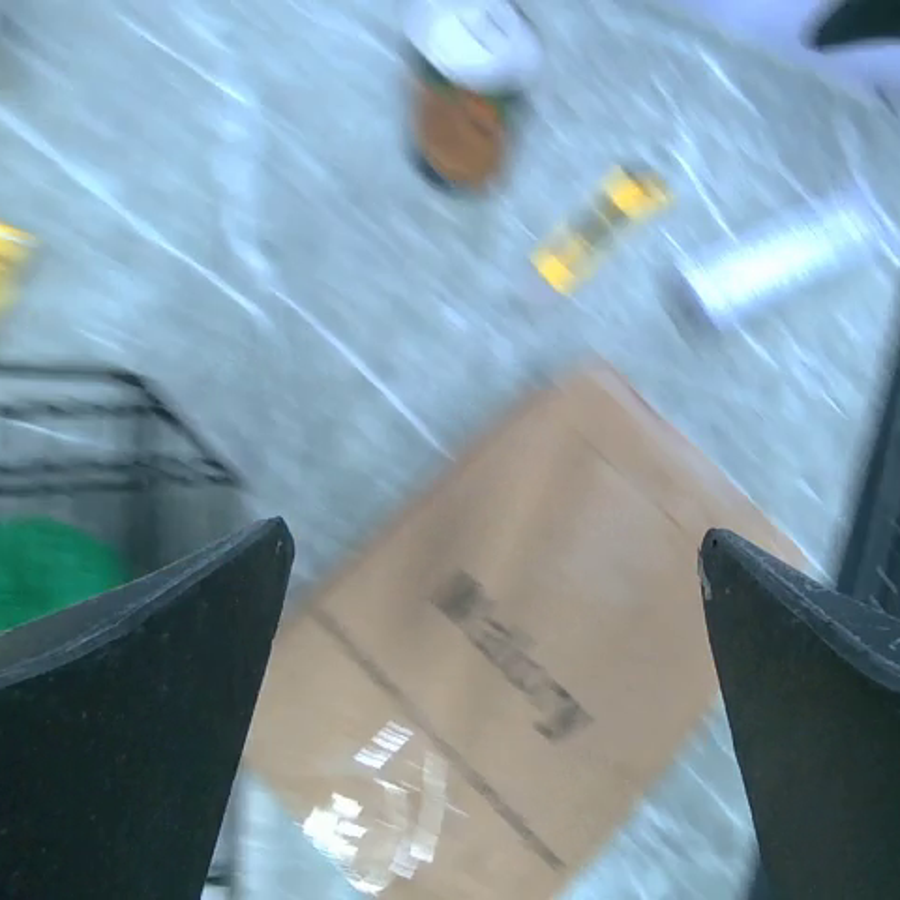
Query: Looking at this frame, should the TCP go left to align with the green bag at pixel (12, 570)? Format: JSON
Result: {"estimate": true}
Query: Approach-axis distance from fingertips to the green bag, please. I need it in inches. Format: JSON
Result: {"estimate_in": 2.4}
